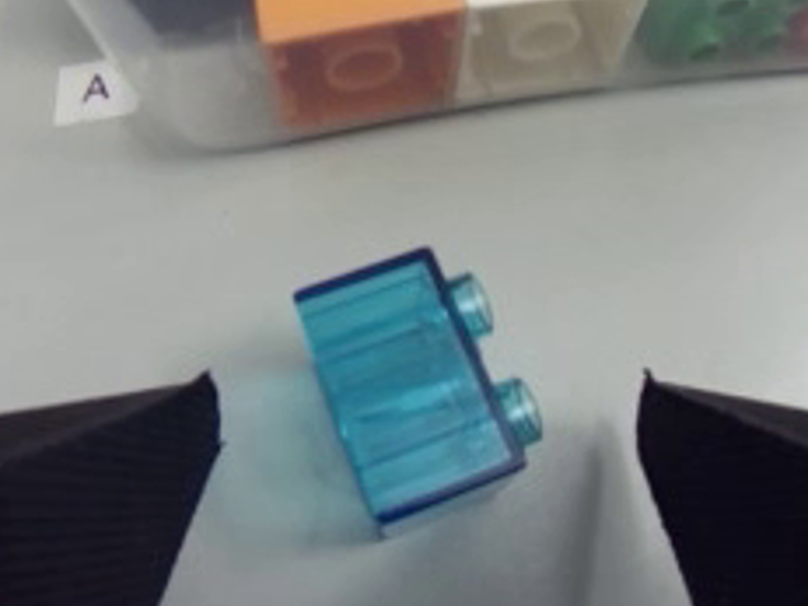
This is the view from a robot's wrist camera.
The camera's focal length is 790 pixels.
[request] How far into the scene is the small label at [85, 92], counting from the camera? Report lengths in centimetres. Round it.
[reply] Maybe 15 centimetres.
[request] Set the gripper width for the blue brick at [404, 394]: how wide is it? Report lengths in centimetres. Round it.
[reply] I'd put it at 2 centimetres.
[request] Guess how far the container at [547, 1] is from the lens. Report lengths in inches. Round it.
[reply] Roughly 5 inches from the viewpoint.
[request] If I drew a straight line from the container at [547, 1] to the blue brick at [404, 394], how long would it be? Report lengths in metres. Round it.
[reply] About 0.06 metres.
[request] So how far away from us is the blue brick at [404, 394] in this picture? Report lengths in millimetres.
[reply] Depth: 94 millimetres.
